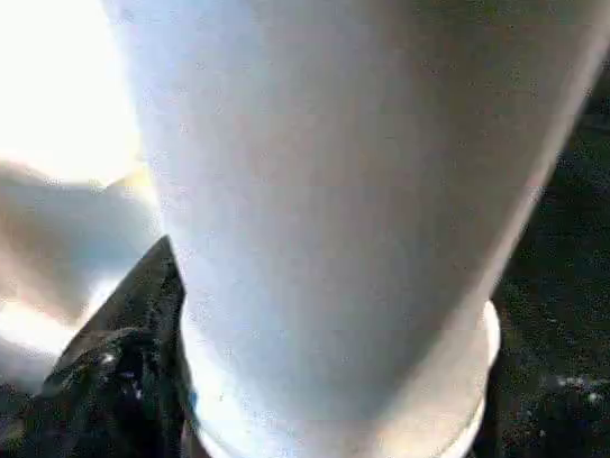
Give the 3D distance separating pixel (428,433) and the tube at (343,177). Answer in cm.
approx. 5 cm

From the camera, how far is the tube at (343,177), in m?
approx. 0.05 m

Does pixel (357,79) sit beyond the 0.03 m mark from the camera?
yep

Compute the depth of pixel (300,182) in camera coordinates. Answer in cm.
approx. 5 cm

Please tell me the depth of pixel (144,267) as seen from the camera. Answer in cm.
approx. 8 cm

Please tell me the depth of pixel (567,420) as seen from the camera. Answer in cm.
approx. 6 cm

